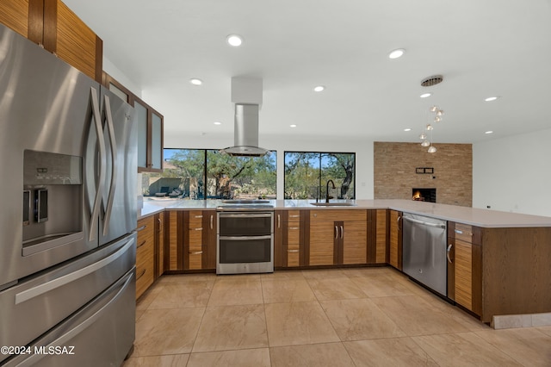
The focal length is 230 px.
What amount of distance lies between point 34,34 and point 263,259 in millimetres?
2625

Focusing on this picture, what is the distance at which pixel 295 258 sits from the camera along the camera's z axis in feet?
9.62

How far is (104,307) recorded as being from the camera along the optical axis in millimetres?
1153

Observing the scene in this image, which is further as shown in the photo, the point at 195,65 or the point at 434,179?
the point at 434,179

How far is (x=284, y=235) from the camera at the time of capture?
2924 millimetres

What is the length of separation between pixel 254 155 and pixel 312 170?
14.7 ft

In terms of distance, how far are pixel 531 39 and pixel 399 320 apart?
2775 millimetres

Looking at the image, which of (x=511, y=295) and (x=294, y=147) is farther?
(x=294, y=147)

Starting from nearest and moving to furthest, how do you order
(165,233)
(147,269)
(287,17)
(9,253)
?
(9,253) < (287,17) < (147,269) < (165,233)

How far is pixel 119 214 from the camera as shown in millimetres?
1296

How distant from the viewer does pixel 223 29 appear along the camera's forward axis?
1923 millimetres

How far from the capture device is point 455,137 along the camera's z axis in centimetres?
671

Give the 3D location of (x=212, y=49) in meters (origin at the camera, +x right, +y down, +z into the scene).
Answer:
(-0.62, -1.32, 2.22)

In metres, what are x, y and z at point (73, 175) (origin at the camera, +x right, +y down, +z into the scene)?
(-0.88, -0.04, 0.98)

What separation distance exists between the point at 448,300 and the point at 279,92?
3.20 meters

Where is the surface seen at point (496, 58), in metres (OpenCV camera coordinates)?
(2.33, -1.32, 2.37)

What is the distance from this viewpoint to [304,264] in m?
2.94

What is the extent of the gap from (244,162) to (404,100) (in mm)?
4823

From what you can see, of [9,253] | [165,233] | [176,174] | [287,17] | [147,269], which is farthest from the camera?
[176,174]

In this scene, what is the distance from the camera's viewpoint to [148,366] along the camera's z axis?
1400 millimetres

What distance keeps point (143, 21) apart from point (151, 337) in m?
2.46

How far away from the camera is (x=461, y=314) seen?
1.97 meters

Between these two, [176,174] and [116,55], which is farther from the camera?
[176,174]
